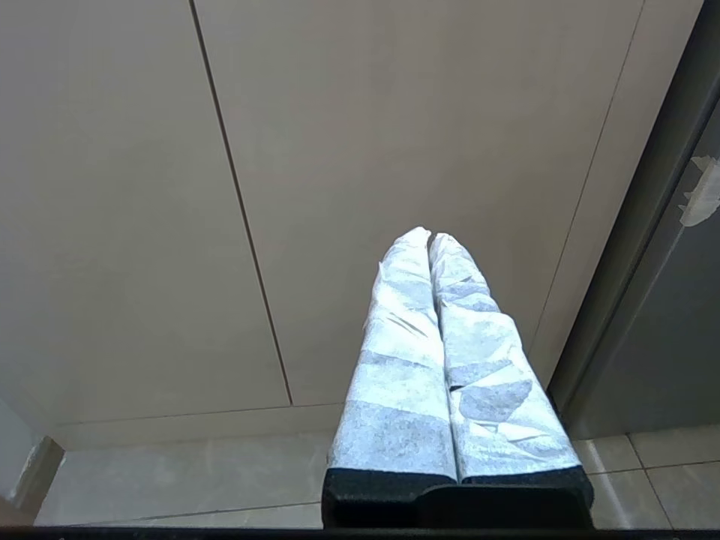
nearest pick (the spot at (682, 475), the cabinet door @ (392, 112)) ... the cabinet door @ (392, 112)
